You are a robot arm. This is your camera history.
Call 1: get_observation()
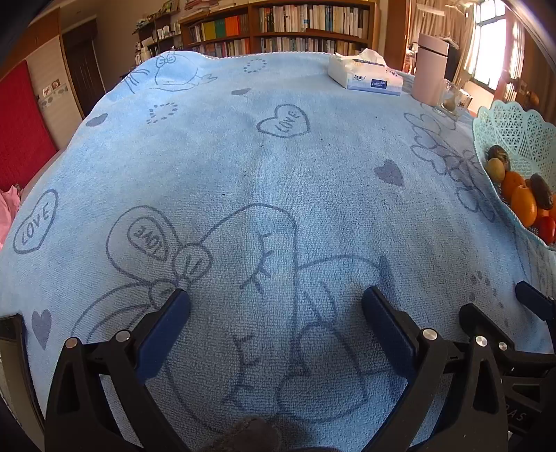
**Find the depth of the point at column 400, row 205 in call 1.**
5.8 in

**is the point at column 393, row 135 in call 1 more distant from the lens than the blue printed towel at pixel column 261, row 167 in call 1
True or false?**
True

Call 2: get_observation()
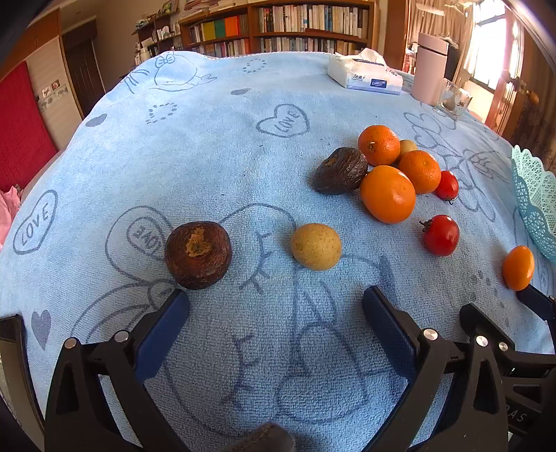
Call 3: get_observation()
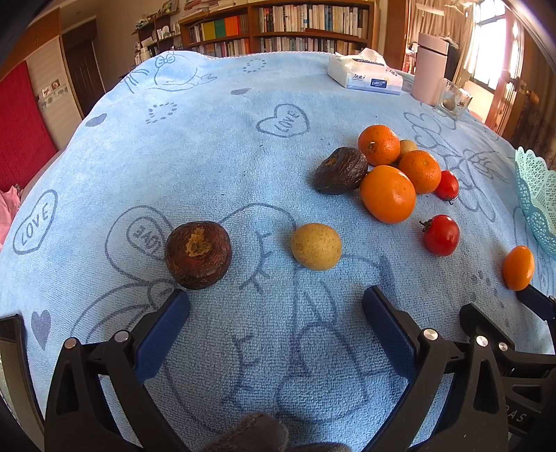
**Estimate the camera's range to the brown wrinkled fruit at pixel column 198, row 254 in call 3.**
4.1 in

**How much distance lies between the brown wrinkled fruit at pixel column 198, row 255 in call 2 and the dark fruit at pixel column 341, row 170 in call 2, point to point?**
4.0 in

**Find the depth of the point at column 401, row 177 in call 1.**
6.5 in

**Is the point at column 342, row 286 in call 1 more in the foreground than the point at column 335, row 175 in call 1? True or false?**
True

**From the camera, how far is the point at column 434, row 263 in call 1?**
4.6 in

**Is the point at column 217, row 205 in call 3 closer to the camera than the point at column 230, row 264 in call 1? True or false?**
False

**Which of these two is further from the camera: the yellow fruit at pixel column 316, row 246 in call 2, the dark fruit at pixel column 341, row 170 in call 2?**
The dark fruit

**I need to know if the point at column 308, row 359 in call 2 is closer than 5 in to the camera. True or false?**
True

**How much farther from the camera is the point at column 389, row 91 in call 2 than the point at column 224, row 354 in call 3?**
8.1 in

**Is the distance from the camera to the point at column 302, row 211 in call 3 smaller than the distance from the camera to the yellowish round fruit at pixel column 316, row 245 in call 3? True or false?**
False

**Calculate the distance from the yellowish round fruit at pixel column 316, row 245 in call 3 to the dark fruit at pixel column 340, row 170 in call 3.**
2.3 in

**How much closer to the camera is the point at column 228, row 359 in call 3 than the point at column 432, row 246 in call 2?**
1.1 in

